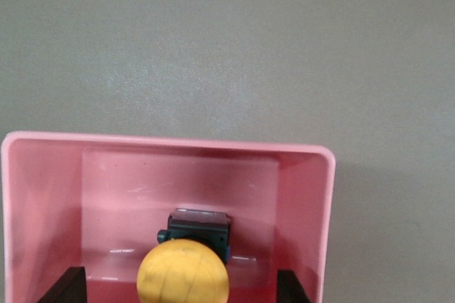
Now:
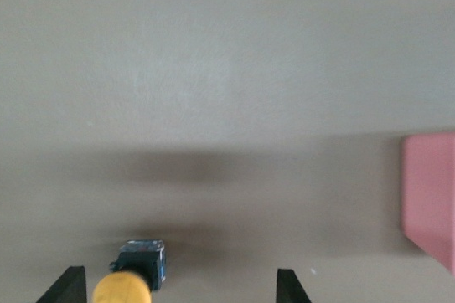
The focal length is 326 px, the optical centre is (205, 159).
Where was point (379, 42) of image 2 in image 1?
[51, 11]
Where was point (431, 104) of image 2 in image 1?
[124, 104]
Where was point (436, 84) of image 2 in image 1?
[131, 77]
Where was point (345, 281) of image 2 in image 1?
out of view
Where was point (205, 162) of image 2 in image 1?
out of view
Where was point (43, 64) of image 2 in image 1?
out of view
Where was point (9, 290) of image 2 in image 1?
out of view
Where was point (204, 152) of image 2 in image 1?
out of view
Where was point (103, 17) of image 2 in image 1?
out of view
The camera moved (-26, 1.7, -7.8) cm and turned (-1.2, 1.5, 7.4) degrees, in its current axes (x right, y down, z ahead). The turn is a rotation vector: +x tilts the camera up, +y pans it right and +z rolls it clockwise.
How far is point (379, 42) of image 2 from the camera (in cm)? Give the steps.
In image 1: (51, 11)
Lens distortion: small
With the camera's turn undone = (51, 11) rotated by (1.2, -1.5, -7.4) degrees = (20, 23)
Shift in x = 20 − 379 = -359 px
Pixels from centre = 20 − 205 = -185 px
Depth = (focal length × move right − pixels from centre × move ahead) ÷ shift = (326 × (-26) − (-185) × (-7.8)) ÷ (-359) = (-8476 − 1443) ÷ (-359) = -9919 ÷ (-359) = 27.6 cm
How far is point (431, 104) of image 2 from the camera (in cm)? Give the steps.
In image 1: (124, 104)
Lens distortion: small
With the camera's turn undone = (124, 104) rotated by (1.2, -1.5, -7.4) degrees = (108, 108)
Shift in x = 108 − 431 = -323 px
Pixels from centre = 108 − 205 = -97 px
Depth = (focal length × move right − pixels from centre × move ahead) ÷ shift = (326 × (-26) − (-97) × (-7.8)) ÷ (-323) = (-8476 − 756.6) ÷ (-323) = -9232.6 ÷ (-323) = 28.6 cm
